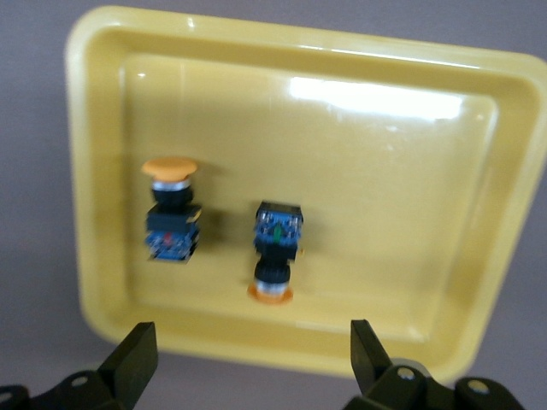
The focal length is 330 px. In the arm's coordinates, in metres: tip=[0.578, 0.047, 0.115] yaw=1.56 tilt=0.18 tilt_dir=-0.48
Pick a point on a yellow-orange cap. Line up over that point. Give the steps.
Yellow-orange cap: at (166, 168)
Going straight down, the gripper lands at: (269, 252)
Offset right in the image ~ -0.076 m
Offset up in the image ~ 0.063 m
Image right, in the arm's axes = (cos(yaw), sin(yaw)) = (cos(1.56), sin(1.56)) = (0.011, 1.000)
Image up, in the arm's axes = (-sin(yaw), cos(yaw)) = (-1.000, 0.011)
Move = offset right * image right + offset up * image up = -0.076 * (0.011, 1.000) + 0.063 * (-1.000, 0.011) = (-0.064, -0.075) m
Goal = tip + move = (0.578, 0.047) + (-0.064, -0.075) = (0.514, -0.028) m
Distance to move = sqrt((-0.064)**2 + (-0.075)**2) = 0.099 m
Lined up to begin with (within 0.02 m)? 0.099 >= 0.02, so no
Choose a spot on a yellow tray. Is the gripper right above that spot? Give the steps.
Yellow tray: at (407, 145)
Going straight down, the gripper lands at: (269, 252)
Offset right in the image ~ 0.103 m
Offset up in the image ~ 0.078 m
Image right, in the arm's axes = (cos(yaw), sin(yaw)) = (cos(1.56), sin(1.56)) = (0.011, 1.000)
Image up, in the arm's axes = (-sin(yaw), cos(yaw)) = (-1.000, 0.011)
Move = offset right * image right + offset up * image up = 0.103 * (0.011, 1.000) + 0.078 * (-1.000, 0.011) = (-0.077, 0.104) m
Goal = tip + move = (0.578, 0.047) + (-0.077, 0.104) = (0.501, 0.151) m
Distance to move = sqrt((-0.077)**2 + 0.104**2) = 0.129 m
Lined up (within 0.02 m)? 0.129 >= 0.02, so no
